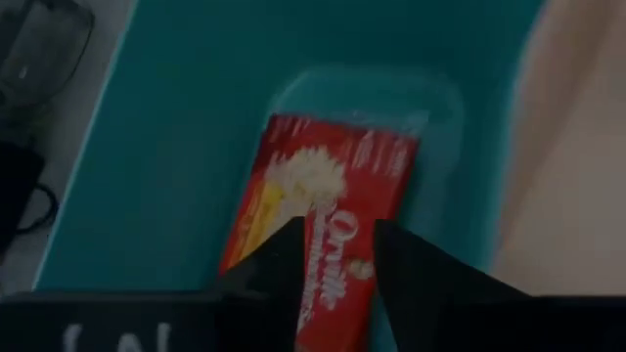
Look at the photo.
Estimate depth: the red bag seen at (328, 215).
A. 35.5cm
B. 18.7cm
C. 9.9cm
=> B
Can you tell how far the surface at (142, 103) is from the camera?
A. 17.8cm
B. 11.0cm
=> A
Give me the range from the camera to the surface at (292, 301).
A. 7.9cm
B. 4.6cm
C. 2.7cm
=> A
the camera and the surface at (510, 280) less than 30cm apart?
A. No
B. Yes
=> B
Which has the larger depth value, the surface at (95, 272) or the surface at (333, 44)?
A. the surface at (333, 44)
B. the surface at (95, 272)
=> A
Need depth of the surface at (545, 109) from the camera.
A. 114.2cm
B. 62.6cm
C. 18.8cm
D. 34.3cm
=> C
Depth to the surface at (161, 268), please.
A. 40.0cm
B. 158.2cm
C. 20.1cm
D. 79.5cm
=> C
